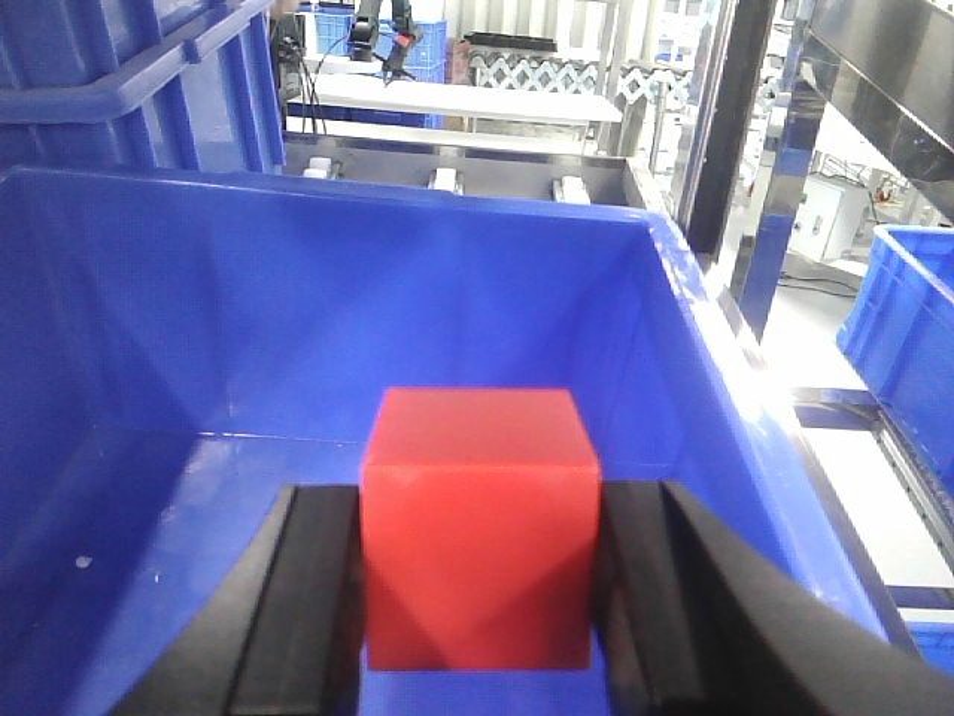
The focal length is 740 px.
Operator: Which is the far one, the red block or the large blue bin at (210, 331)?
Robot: large blue bin
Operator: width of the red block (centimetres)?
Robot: 3.3
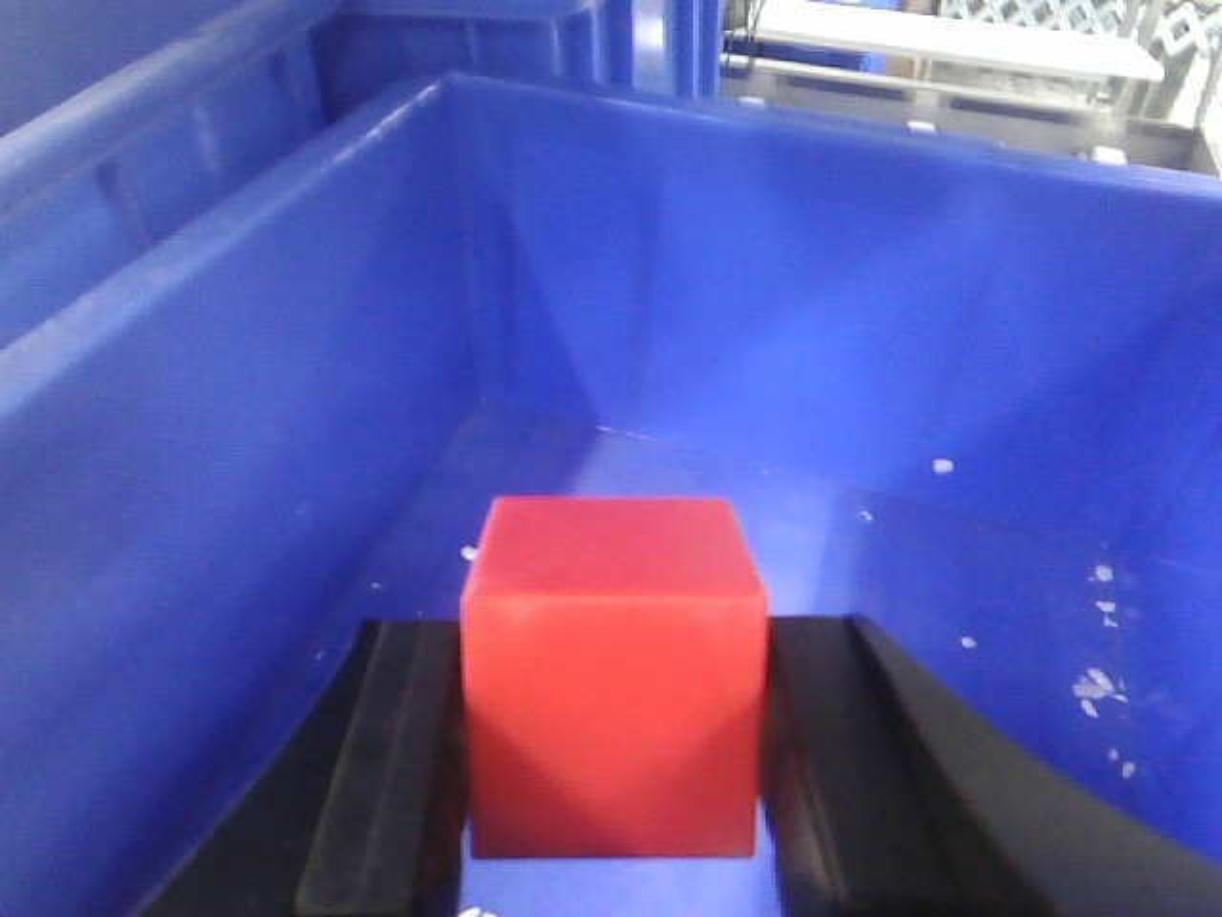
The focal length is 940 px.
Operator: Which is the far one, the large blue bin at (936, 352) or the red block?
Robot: large blue bin
